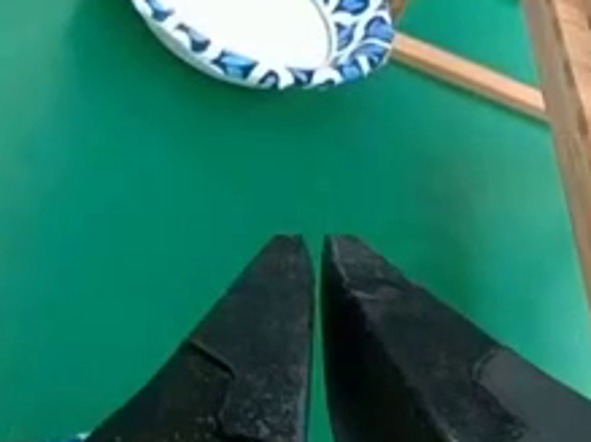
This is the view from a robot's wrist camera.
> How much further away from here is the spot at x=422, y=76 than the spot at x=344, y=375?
508 millimeters
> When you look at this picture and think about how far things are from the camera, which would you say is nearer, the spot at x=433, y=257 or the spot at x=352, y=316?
the spot at x=352, y=316
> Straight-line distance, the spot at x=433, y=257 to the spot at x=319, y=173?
78 millimeters
